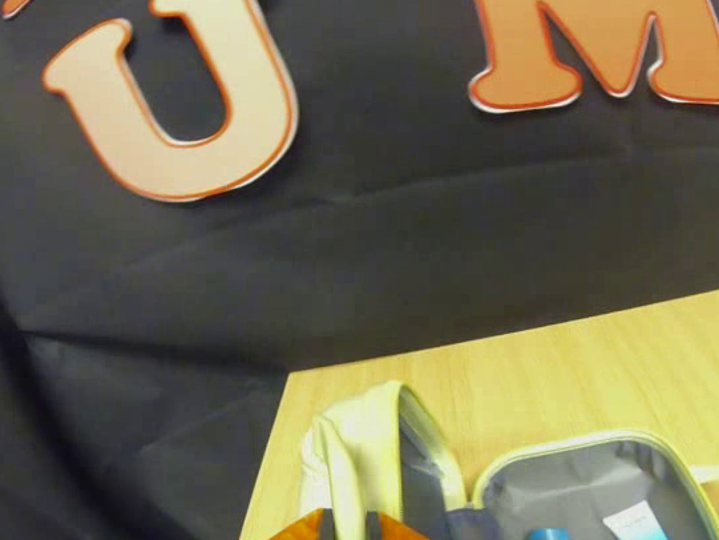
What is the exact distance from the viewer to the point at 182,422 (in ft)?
2.289

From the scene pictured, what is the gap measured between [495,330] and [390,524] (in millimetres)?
568

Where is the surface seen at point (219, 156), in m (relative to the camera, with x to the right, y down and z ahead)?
(-0.158, -0.153, 0.458)

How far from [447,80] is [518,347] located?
47.1 cm

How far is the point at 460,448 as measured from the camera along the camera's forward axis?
50.0cm

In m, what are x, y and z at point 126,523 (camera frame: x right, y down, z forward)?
(-0.495, 0.578, 0.640)

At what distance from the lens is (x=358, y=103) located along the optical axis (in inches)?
16.66

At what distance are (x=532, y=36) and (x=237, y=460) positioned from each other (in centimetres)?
90.6

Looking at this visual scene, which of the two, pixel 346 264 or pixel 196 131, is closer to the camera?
pixel 196 131

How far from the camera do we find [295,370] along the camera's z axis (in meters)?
0.717

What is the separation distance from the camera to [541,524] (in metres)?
0.351

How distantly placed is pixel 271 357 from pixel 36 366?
0.455m

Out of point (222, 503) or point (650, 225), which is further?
point (222, 503)

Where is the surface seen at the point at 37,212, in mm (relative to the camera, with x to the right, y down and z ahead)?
(-474, -121, 500)

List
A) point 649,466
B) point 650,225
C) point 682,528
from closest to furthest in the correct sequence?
point 682,528 → point 649,466 → point 650,225

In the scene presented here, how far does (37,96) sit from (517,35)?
57.2 centimetres

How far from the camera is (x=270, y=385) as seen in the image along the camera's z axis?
0.732m

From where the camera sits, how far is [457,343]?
0.697 metres

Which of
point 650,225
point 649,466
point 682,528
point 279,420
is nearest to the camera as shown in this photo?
point 682,528

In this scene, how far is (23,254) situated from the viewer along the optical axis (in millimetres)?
529

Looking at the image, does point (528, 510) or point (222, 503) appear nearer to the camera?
point (528, 510)

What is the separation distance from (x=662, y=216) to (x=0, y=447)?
1118 millimetres

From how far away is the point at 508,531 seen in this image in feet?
1.161
